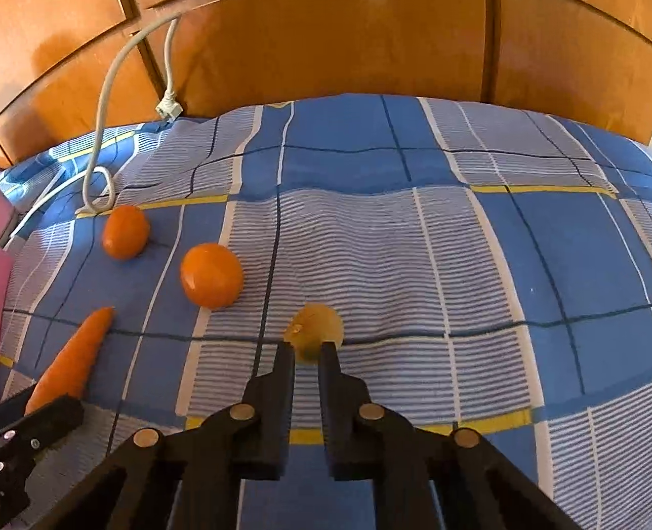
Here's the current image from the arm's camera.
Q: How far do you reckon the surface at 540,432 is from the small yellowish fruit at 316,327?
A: The estimated distance from the small yellowish fruit at 316,327 to the surface at 540,432 is 4.6 inches.
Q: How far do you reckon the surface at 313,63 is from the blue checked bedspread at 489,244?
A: The estimated distance from the blue checked bedspread at 489,244 to the surface at 313,63 is 10.1 inches.
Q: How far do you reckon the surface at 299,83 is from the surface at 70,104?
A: The estimated distance from the surface at 70,104 to the surface at 299,83 is 12.6 inches.
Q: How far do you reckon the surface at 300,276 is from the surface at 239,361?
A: The estimated distance from the surface at 239,361 to the surface at 300,276 is 2.2 inches.
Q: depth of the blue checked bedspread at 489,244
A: The camera is separated from the blue checked bedspread at 489,244 by 6.6 inches.
